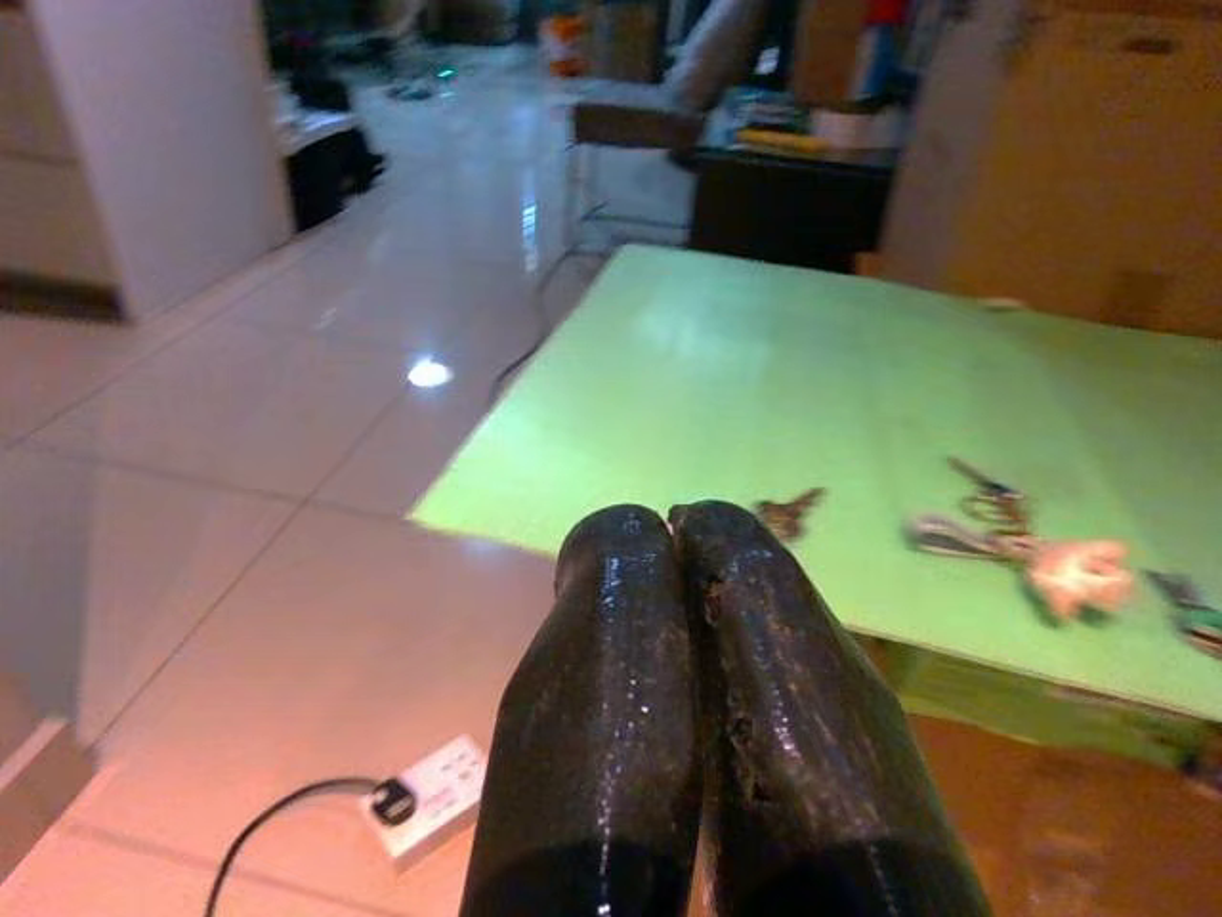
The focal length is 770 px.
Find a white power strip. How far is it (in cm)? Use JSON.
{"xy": [447, 778], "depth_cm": 82.0}
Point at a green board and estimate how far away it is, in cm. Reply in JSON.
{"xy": [745, 383], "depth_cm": 50.0}
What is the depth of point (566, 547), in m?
0.089
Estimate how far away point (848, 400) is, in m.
0.493
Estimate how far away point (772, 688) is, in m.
0.062
